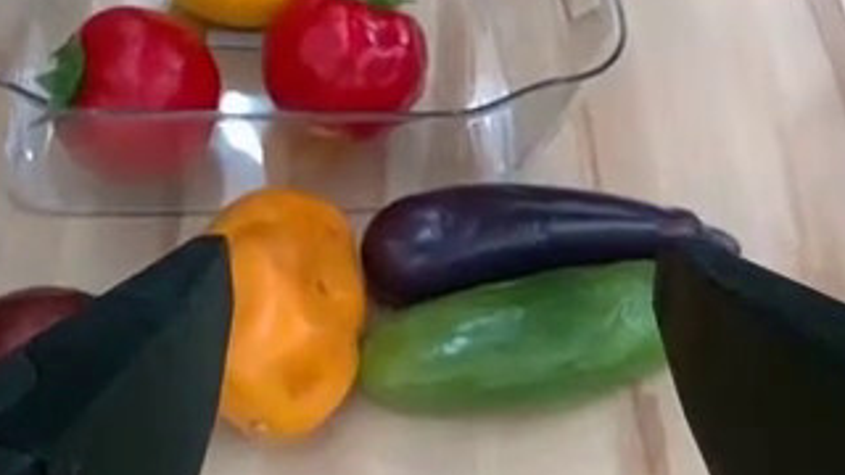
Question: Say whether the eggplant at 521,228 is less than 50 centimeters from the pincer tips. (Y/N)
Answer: Y

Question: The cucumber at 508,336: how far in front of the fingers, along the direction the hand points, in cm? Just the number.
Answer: 17.3

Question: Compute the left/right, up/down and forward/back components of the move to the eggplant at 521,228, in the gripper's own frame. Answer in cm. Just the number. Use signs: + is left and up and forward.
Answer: [-4.4, -9.9, 21.2]

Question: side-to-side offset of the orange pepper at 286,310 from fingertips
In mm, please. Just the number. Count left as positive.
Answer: 42

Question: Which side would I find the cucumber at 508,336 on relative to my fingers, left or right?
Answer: right

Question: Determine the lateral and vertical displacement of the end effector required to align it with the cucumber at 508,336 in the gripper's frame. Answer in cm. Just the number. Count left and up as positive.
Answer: [-3.5, -12.4]

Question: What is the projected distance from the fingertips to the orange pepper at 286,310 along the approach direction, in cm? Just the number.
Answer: 14.9

